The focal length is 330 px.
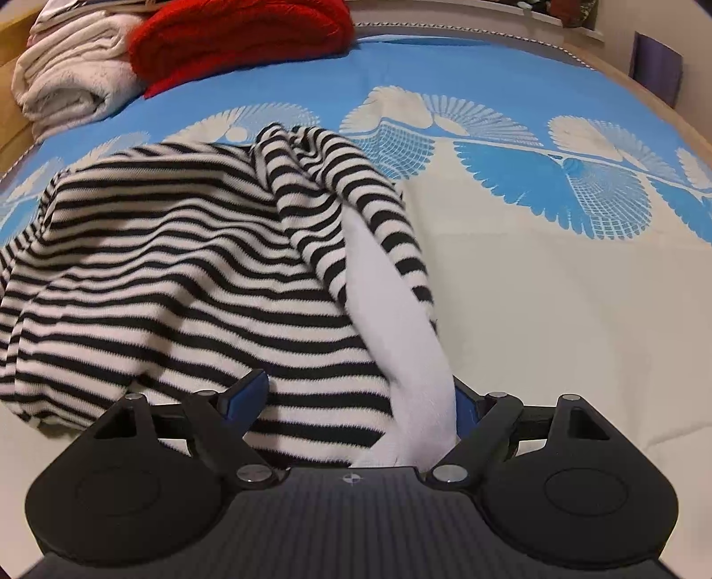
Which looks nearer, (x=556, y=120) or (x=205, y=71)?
(x=556, y=120)

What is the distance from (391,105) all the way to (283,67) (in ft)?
1.300

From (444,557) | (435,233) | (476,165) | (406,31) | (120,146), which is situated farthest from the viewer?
(406,31)

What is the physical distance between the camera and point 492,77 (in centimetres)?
52.1

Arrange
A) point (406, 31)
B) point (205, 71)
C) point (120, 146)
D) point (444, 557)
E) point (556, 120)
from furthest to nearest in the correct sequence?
point (406, 31) → point (205, 71) → point (120, 146) → point (556, 120) → point (444, 557)

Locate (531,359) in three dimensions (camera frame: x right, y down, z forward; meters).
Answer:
(0.113, 0.039, 0.190)

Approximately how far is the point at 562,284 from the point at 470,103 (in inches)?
14.29

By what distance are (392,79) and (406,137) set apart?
24.9 centimetres

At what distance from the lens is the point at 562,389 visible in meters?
0.174

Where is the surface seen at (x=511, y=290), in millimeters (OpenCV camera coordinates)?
(114, -6, 223)

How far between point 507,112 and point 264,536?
21.78 inches

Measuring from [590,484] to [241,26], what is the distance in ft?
2.935

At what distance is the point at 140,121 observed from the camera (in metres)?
0.554

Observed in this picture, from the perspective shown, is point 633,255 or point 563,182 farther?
point 563,182

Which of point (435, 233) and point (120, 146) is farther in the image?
point (120, 146)

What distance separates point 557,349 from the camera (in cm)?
19.1

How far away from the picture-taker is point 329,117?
41.8 cm

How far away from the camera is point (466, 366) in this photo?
19.2 cm

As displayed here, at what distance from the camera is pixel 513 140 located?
360 millimetres

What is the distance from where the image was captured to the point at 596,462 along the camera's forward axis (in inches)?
1.97

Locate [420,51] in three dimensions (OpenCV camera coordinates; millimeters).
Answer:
(162, -602, 640)

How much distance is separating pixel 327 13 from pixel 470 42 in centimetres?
44.4

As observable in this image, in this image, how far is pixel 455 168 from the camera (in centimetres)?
32.1
